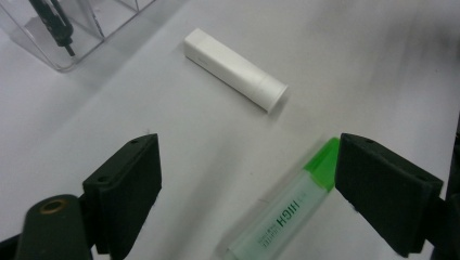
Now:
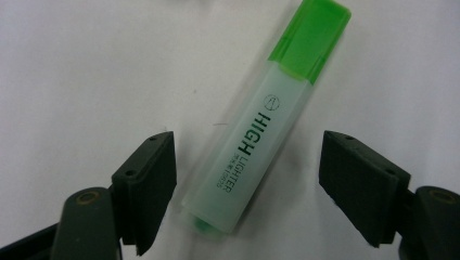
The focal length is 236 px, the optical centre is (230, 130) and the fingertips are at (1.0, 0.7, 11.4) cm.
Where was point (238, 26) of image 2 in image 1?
[286, 141]
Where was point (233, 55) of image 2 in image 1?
[280, 158]
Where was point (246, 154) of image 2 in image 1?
[280, 225]
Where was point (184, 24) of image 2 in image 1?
[255, 130]
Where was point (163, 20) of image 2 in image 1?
[242, 123]
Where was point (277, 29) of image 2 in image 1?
[310, 151]
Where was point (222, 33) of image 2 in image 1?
[276, 142]
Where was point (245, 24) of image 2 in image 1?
[291, 142]
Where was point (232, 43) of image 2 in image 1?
[281, 151]
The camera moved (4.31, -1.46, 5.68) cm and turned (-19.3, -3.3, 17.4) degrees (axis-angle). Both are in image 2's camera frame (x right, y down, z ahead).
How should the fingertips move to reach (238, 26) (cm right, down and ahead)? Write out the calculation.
Match in image 1: (286, 141)
Lens distortion: small
With the camera's turn undone = (286, 141) rotated by (19.3, 3.3, -17.4) degrees = (292, 39)
Parallax in x = 292 - 238 = 54 px
Pixels from centre = 292 - 230 = 62 px
Depth = (focal length * move right - pixels from centre * move ahead) / parallax = (236 * 4.31 - 62 * 5.68) / 54 = (1017.16 - 352.16) / 54 = 665 / 54 = 12.3 cm
Right of the camera = (x - centre x) * depth / focal length = (238 - 230) * 12.3 / 236 = 0.4 cm
Down from the camera = (y - centre y) * depth / focal length = (26 - 130) * 12.3 / 236 = -5.4 cm
From the fingertips = (right, down, depth) - fingertips = (0.4, -5.4, 12.3) - (1.0, 0.7, 11.4) = (-0.6, -6.1, 0.9) cm
Would closing now pinch that exact spot? no
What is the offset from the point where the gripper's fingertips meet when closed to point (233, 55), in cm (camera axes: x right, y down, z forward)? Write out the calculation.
Match in image 1: (280, 158)
Lens distortion: small
With the camera's turn undone = (280, 158) rotated by (19.3, 3.3, -17.4) degrees = (290, 59)
Parallax in x = 290 - 233 = 57 px
Pixels from centre = 290 - 230 = 60 px
Depth = (focal length * move right - pixels from centre * move ahead) / parallax = (236 * 4.31 - 60 * 5.68) / 57 = (1017.16 - 340.8) / 57 = 676.36 / 57 = 11.9 cm
Right of the camera = (x - centre x) * depth / focal length = (233 - 230) * 11.9 / 236 = 0.2 cm
Down from the camera = (y - centre y) * depth / focal length = (55 - 130) * 11.9 / 236 = -3.8 cm
From the fingertips = (right, down, depth) - fingertips = (0.2, -3.8, 11.9) - (1.0, 0.7, 11.4) = (-0.8, -4.5, 0.5) cm
Would closing now pinch that exact spot? no
